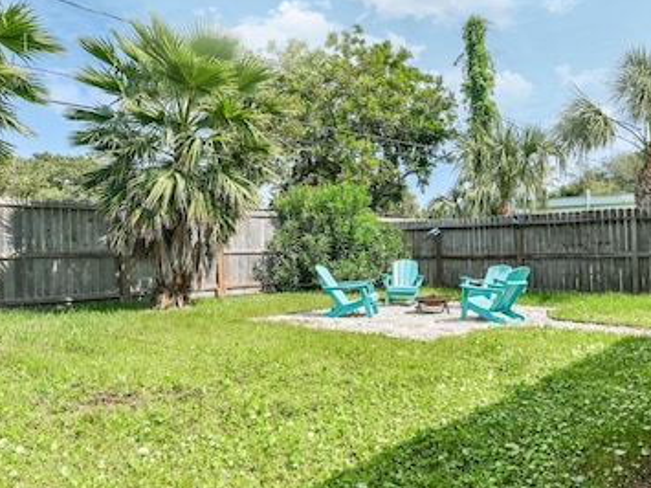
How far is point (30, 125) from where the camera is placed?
8.20 metres

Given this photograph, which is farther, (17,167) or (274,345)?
(17,167)

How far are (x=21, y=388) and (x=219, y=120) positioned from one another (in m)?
5.83

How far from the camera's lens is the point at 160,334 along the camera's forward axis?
7.30m

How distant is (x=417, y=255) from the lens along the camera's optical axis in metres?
13.6

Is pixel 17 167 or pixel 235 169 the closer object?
pixel 235 169

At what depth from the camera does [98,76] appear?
9.48 meters

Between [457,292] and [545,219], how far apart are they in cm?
248

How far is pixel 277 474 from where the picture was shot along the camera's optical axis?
10.0 ft

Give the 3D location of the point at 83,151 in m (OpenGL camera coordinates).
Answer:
(-3.80, 1.51, -9.97)

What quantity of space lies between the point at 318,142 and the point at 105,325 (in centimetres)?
1447

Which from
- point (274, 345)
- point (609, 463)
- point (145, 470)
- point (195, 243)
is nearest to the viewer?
point (609, 463)

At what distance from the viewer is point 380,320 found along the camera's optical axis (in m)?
8.42

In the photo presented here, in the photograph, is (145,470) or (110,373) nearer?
(145,470)

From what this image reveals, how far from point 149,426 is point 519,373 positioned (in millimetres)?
2873

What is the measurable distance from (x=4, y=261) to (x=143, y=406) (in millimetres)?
6854

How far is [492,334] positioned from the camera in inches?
254

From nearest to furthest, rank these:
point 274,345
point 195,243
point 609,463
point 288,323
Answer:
point 609,463 → point 274,345 → point 288,323 → point 195,243

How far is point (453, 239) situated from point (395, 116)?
31.3 ft

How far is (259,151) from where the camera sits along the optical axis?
1023 centimetres

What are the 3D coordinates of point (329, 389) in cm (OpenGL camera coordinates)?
(6, -115, -453)

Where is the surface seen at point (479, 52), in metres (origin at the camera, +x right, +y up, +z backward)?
(5.23, 6.49, -18.34)

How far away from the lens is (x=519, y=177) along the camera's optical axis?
44.0 ft
